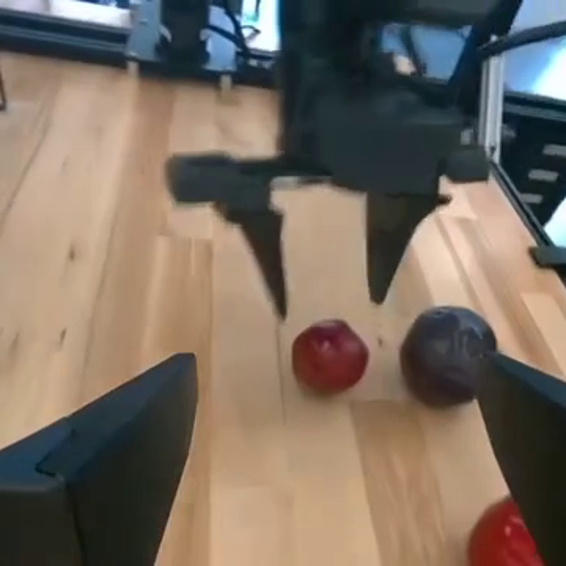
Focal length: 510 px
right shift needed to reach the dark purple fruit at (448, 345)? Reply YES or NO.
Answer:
YES
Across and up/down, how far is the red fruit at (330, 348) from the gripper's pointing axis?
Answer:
right 0.7 centimetres; down 8.3 centimetres
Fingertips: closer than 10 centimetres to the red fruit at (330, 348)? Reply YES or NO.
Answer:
NO
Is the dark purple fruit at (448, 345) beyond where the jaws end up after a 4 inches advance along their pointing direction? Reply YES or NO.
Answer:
YES
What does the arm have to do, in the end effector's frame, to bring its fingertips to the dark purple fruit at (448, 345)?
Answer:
right 8.0 centimetres; down 8.3 centimetres; forward 18.4 centimetres
